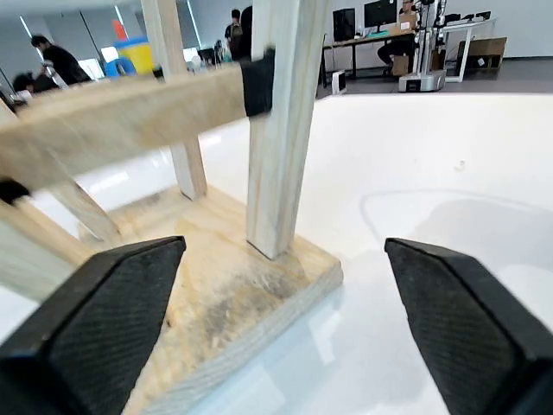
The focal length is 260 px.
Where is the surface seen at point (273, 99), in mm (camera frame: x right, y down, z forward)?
(-4, -62, 129)

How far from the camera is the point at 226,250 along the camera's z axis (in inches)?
7.77

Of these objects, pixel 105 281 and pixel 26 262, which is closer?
pixel 105 281

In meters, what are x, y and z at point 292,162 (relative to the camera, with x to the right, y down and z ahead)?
(0.006, -0.035, 0.146)

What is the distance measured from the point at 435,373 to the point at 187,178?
258 millimetres

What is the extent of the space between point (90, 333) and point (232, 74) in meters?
0.107

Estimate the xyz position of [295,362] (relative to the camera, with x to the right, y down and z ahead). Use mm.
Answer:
(8, 73, 139)

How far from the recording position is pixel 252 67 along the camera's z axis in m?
0.117

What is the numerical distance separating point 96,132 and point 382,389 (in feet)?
0.523

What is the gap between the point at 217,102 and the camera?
114 mm

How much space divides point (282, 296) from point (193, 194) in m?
0.172

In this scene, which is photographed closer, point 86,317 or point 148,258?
point 86,317

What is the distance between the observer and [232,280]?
0.557ft

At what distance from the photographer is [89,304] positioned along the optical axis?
54 millimetres

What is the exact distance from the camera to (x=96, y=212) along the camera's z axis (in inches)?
8.48

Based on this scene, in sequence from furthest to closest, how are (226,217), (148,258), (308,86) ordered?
(226,217), (308,86), (148,258)

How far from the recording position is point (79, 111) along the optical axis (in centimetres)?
8.8

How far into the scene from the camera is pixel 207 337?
138mm

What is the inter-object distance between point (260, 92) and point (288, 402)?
147 millimetres

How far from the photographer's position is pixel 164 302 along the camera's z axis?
3.33 inches

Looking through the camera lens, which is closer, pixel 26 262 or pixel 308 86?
pixel 26 262

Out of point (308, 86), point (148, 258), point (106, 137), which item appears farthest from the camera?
point (308, 86)

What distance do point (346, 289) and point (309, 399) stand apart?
0.072 metres
